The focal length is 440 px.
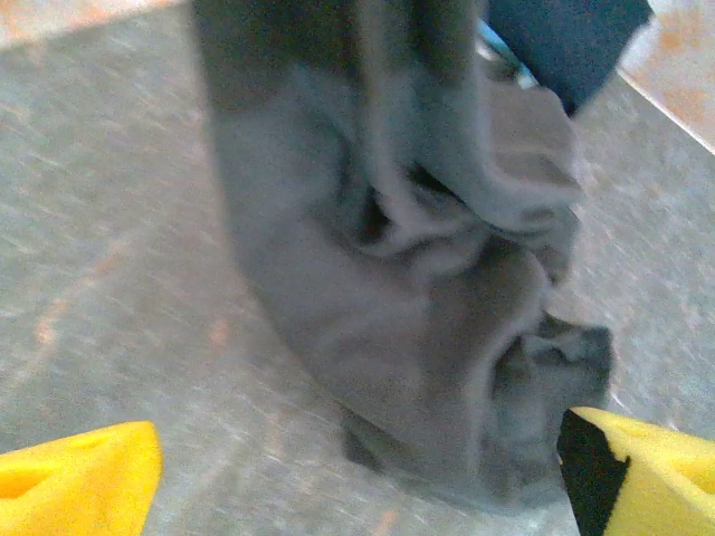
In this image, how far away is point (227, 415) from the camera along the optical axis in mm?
291

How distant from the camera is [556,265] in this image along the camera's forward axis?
14.57 inches

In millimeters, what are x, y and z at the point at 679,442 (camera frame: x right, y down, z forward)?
(55, 29, 73)

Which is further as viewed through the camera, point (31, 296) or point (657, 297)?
point (657, 297)

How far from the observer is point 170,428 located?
0.925 ft

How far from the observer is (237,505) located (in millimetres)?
269

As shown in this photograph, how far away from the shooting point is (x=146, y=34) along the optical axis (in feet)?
1.424

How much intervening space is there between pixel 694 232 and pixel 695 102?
226mm

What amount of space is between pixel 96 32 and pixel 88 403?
1.170ft

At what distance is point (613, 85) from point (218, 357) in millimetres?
547

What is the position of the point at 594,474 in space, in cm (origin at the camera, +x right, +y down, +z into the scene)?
(4.5, 3.8, 8.0)

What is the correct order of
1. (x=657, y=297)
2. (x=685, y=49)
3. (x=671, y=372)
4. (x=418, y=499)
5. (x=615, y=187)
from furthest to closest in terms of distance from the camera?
(x=685, y=49) > (x=615, y=187) > (x=657, y=297) > (x=671, y=372) > (x=418, y=499)

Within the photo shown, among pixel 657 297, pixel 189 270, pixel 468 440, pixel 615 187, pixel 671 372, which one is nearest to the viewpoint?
pixel 468 440

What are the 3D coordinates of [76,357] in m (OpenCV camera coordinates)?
(-0.184, 0.059, 0.291)

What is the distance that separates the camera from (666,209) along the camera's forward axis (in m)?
0.450

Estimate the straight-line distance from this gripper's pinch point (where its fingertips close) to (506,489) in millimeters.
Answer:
227

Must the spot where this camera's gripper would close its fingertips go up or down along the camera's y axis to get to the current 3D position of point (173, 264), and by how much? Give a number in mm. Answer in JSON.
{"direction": "up", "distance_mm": 38}

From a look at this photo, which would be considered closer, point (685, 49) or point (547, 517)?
point (547, 517)

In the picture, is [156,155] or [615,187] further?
[615,187]

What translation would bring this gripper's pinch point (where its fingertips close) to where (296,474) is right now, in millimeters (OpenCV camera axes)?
(-37, 98, 189)

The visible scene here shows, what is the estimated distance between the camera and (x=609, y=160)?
46.8 centimetres

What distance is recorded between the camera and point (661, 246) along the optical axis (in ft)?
1.396

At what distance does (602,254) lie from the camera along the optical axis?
40.8 cm

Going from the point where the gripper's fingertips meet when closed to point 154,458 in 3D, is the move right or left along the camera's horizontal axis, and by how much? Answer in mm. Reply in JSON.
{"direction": "left", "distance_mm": 43}

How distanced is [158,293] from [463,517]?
0.262 m

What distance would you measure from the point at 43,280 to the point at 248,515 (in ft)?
0.708

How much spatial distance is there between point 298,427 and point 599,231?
1.092ft
